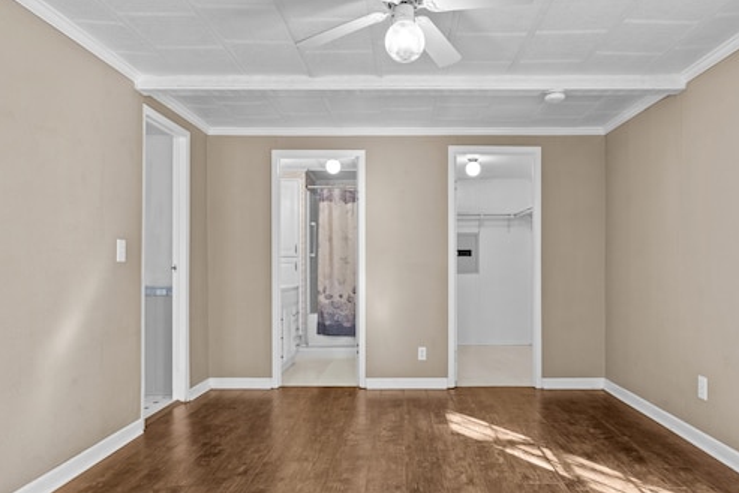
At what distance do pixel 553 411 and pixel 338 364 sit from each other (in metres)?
2.73

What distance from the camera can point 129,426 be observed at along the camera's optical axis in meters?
3.60

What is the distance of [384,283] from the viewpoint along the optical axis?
514 cm

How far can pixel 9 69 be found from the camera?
2572mm

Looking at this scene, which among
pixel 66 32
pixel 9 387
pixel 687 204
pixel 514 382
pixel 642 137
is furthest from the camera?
pixel 514 382

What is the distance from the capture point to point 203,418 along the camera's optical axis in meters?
4.11

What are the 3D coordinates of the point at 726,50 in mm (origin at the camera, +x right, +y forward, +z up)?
(2067, 3193, 1135)

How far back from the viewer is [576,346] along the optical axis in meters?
5.05

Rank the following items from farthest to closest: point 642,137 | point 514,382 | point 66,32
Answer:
1. point 514,382
2. point 642,137
3. point 66,32

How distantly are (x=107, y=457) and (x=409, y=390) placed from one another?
260cm

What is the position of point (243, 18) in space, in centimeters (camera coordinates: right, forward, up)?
(-66, 296, 120)

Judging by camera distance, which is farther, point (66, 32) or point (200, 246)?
point (200, 246)

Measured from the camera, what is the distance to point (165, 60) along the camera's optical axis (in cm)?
355

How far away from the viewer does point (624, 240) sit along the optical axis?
4.64 m

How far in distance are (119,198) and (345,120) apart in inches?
82.8

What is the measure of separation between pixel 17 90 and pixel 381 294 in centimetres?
328

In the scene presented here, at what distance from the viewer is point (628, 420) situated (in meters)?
3.98

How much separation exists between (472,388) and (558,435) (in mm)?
1439

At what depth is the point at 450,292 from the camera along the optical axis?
510 cm

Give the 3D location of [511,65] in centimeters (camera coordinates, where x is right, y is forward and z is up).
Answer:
(92, 360, 117)

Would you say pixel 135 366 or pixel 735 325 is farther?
pixel 135 366

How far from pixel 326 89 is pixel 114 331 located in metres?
2.11

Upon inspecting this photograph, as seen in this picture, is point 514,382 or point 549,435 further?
point 514,382
